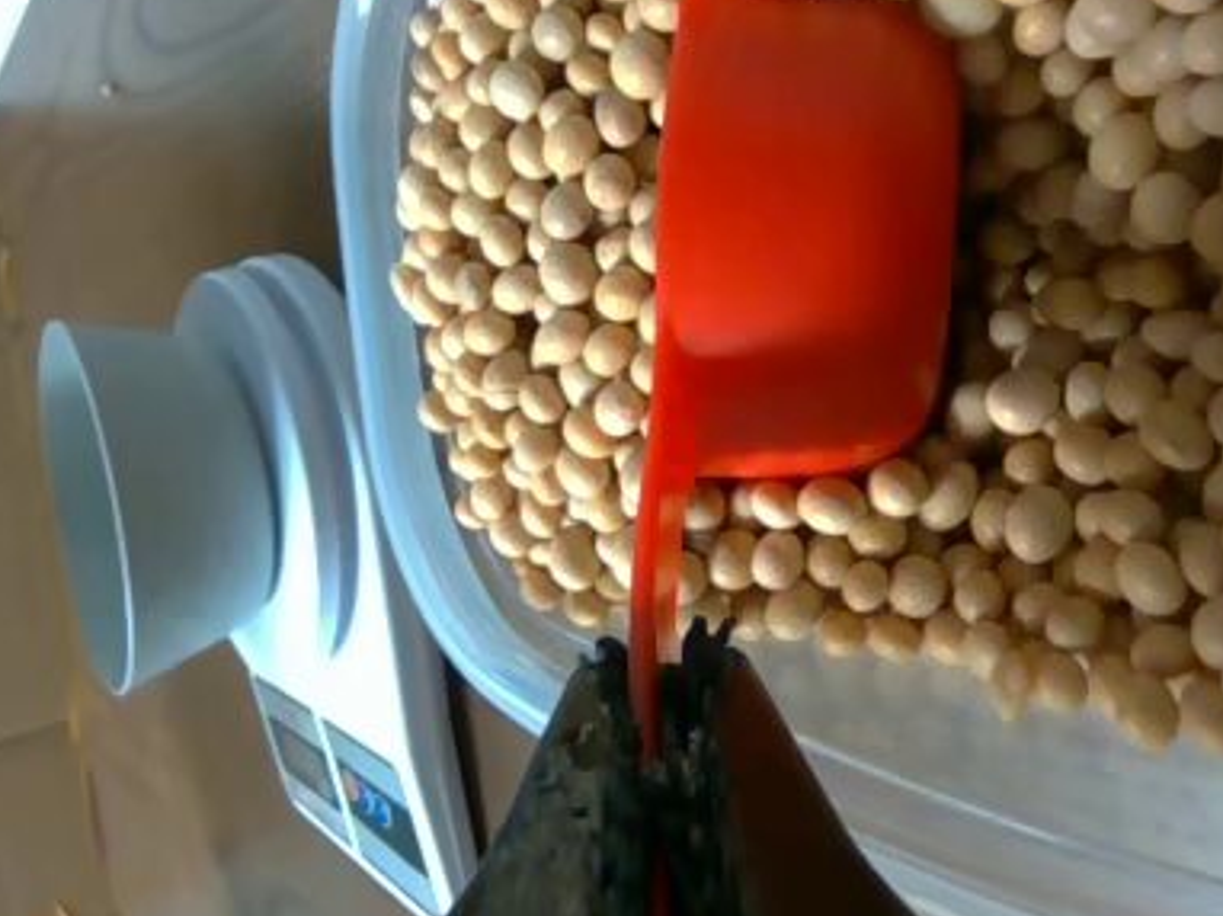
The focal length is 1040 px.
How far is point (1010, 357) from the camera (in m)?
0.104
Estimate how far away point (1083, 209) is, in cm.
9.8
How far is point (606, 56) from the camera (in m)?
0.129
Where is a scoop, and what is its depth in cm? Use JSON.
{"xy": [811, 155], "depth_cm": 10.2}
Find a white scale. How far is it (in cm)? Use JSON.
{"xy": [334, 645], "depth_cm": 32.5}
